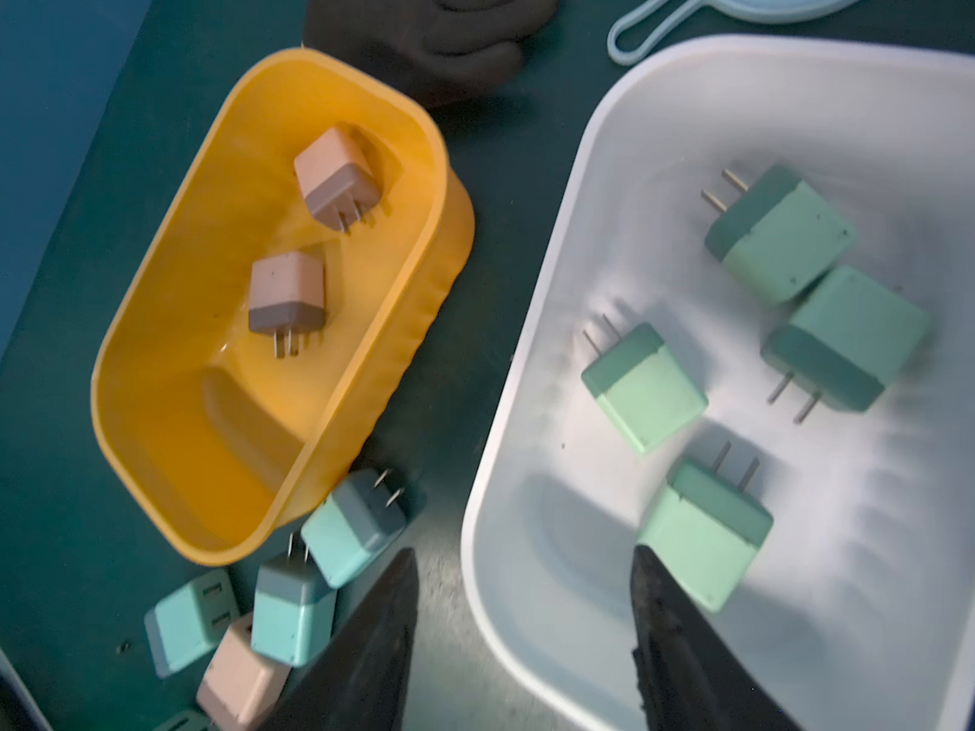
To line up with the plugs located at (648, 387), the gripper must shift right.
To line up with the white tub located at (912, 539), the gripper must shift right.
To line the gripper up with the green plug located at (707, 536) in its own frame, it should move 7.7 cm to the right and 5.7 cm down.
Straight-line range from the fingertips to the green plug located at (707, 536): 11.4 cm.
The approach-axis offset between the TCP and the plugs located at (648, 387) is 9.8 cm.
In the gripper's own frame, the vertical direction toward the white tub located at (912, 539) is down.
